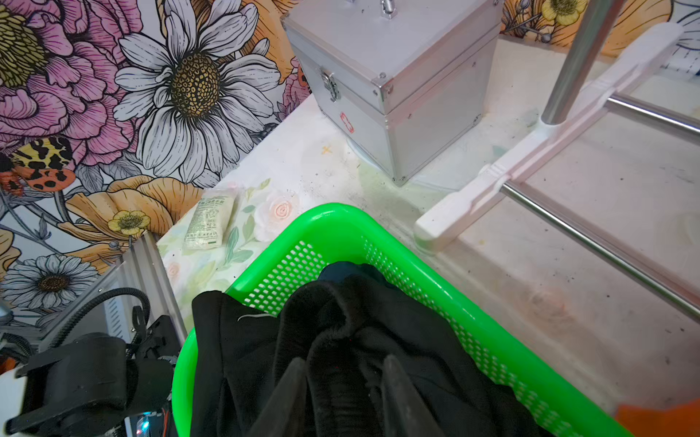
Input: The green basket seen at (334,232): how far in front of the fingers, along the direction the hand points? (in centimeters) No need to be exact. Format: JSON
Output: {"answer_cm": 20}
